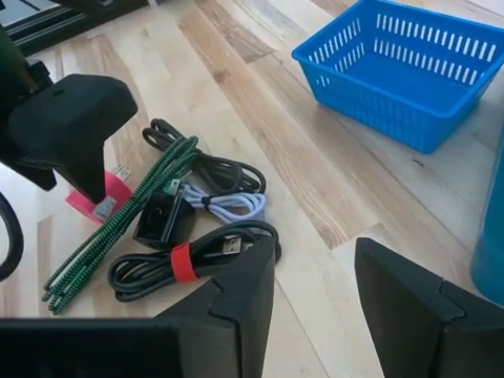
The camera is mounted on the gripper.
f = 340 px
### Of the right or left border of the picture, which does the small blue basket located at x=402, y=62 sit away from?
left

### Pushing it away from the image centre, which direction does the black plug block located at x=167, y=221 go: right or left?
left

